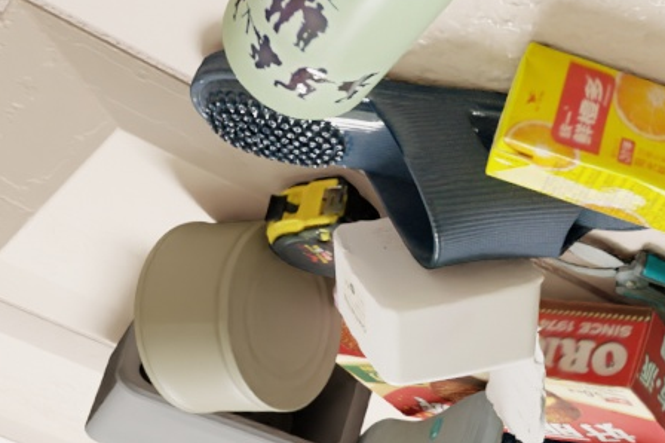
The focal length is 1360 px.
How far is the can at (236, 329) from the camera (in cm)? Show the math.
Endpoints: (132, 319), (339, 319)
True size: about 13.6 cm
Size in pixels = 339 - 132 = 207 px
Depth = focal length * true size / size in pixels = 1360 * 13.6 / 207 = 89.4 cm
